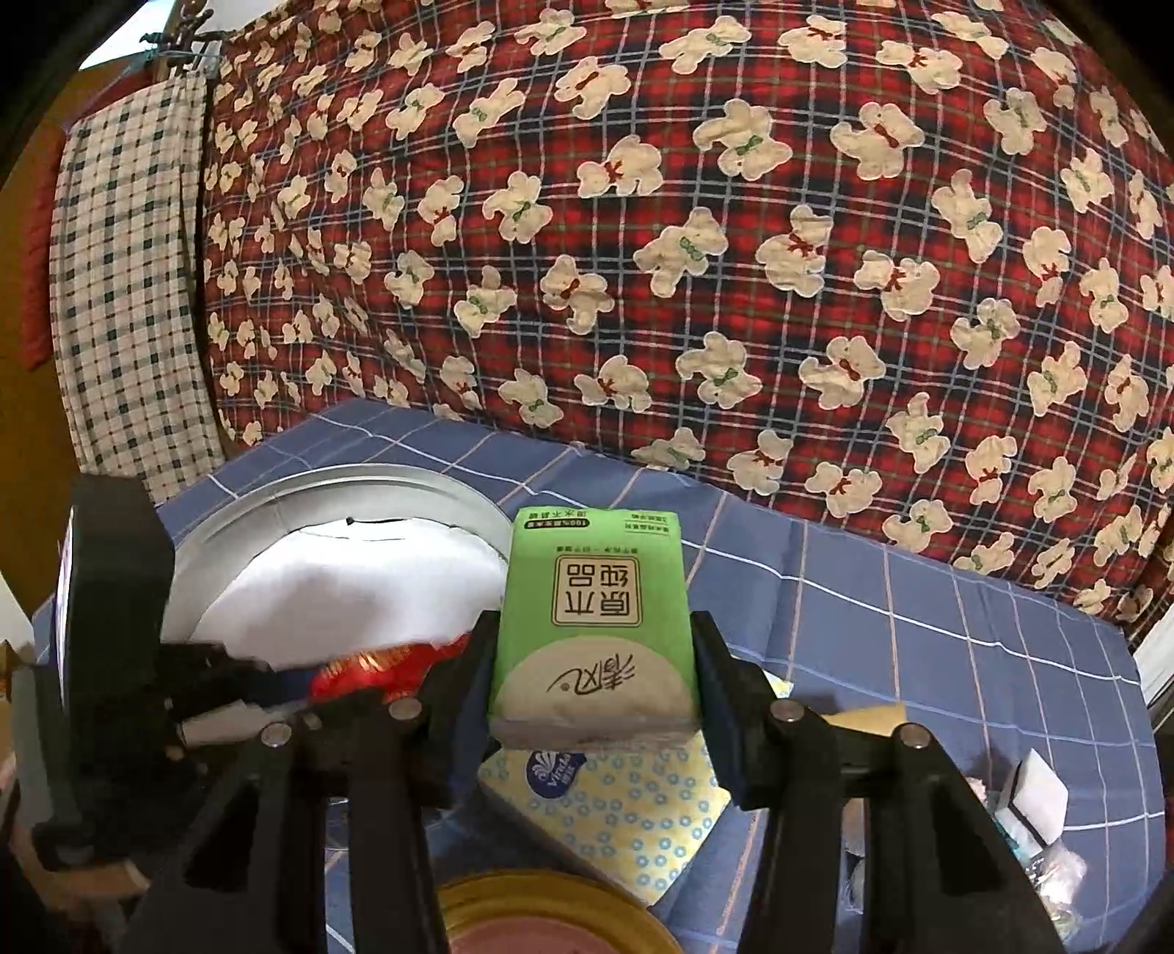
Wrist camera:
Q1. Looking at the picture, what's the actual width of the green tissue pack (inches)?
A1. 1.8 inches

Q2. Work out how far the green tissue pack is from the camera's viewpoint. Use inches.
A2. 3.8 inches

Q3. Say the depth of the metal tin at pixel [360, 492]. Use inches.
A3. 13.2 inches

